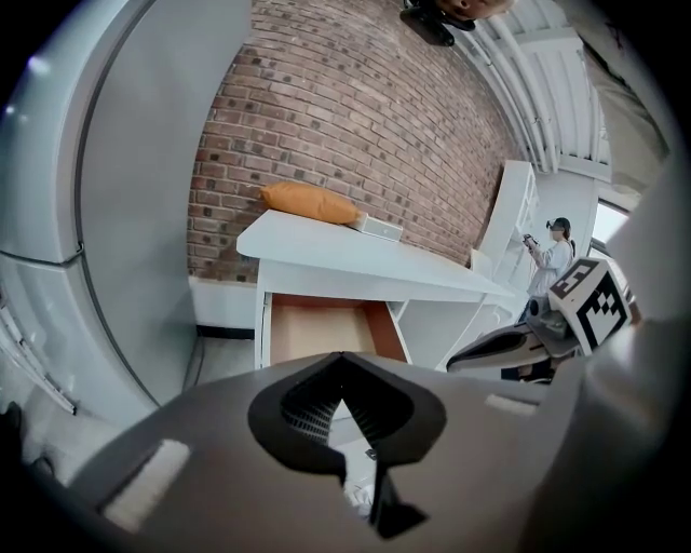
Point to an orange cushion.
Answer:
(308, 202)
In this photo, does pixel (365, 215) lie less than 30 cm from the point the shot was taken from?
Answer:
no
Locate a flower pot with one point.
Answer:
flower pot not found
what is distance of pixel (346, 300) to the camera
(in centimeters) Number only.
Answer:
44.8
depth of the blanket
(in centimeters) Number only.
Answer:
blanket not found
